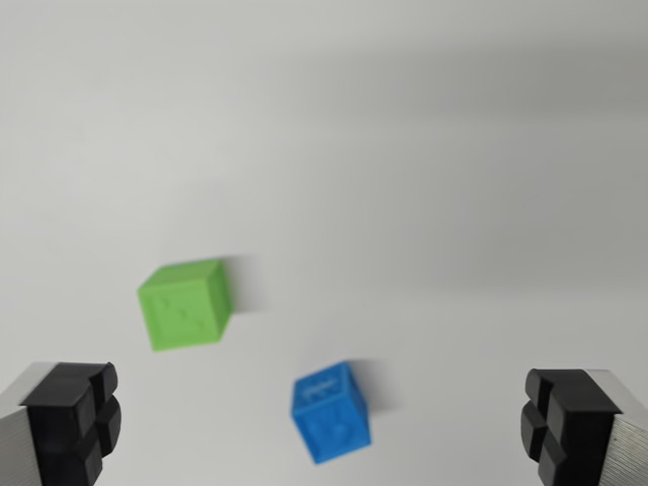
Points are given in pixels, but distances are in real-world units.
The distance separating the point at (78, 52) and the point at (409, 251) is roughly 308 mm.
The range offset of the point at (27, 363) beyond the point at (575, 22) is 78 mm.
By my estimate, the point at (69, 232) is 438 mm from the camera.
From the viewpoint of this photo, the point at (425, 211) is 433 mm away.
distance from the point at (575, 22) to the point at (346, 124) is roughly 189 mm
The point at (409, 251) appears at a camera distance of 443 mm.
